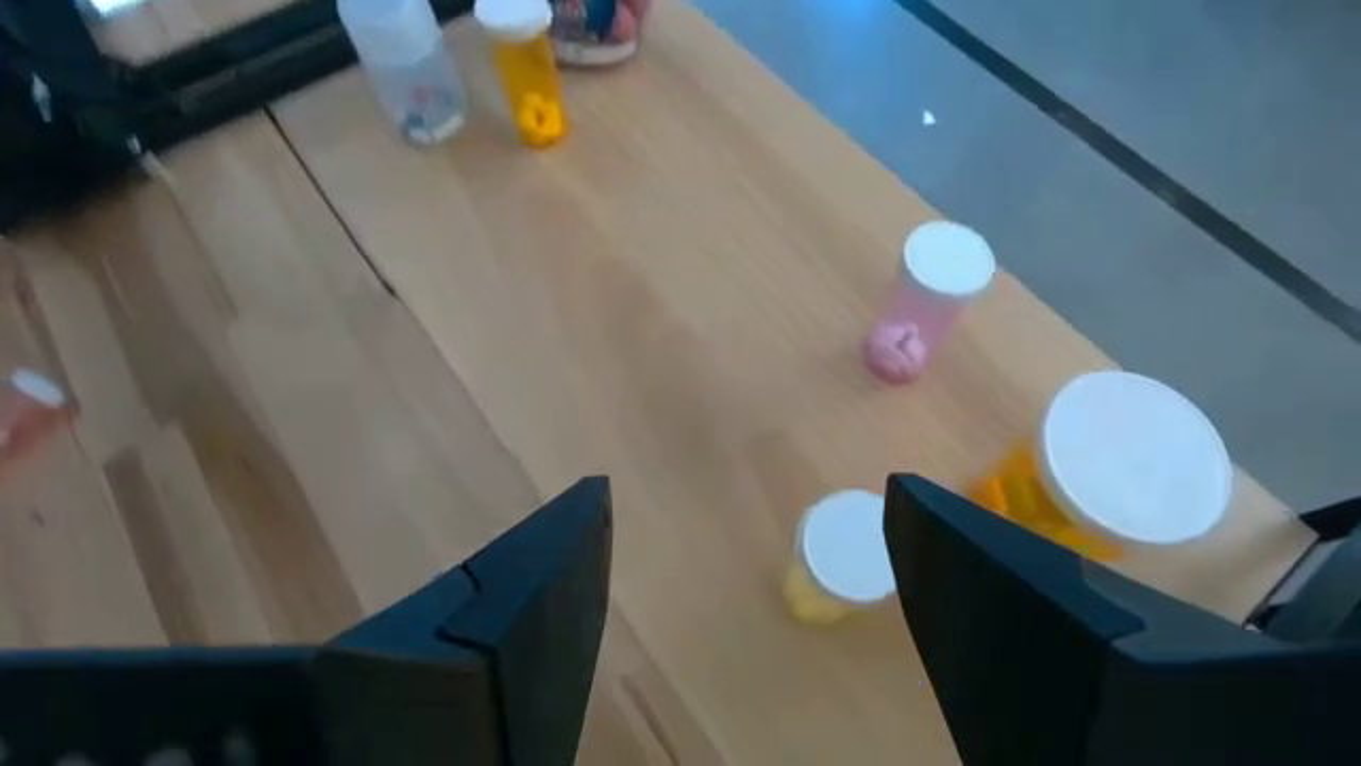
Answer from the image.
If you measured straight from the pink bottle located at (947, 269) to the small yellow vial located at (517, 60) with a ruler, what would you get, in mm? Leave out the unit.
180

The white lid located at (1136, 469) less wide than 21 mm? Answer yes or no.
No.

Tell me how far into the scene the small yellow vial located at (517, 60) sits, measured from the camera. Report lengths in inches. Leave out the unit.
10.4

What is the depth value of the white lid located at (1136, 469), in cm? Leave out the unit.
16.8

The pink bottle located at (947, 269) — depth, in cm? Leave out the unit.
19.8

